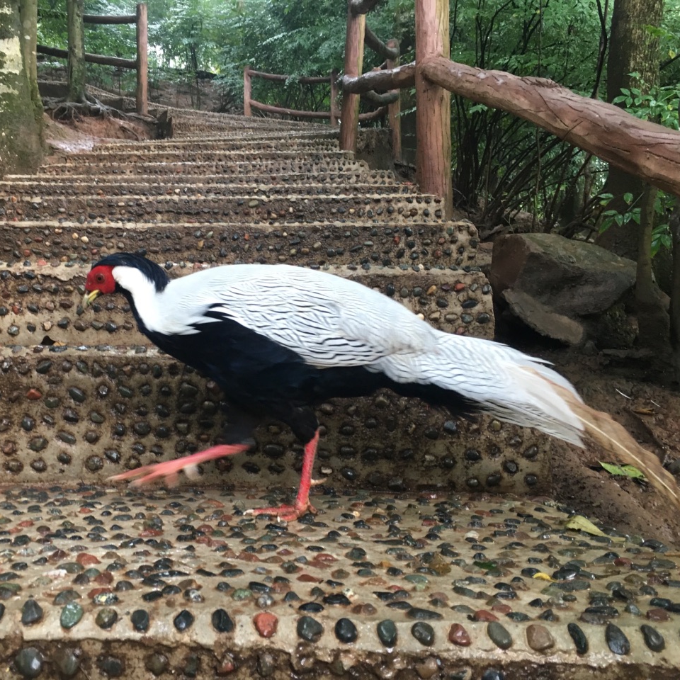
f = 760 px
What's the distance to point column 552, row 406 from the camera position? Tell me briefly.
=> It's roughly 1.12 m from the lens.
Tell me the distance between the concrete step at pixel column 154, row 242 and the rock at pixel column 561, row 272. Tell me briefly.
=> They're about 1.00 m apart.
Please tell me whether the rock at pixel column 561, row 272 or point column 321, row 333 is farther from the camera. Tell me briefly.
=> The rock at pixel column 561, row 272 sits farther back.
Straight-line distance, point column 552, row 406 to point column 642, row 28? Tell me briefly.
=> Around 1.65 m.
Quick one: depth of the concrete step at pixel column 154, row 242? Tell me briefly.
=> Close to 1.89 m.
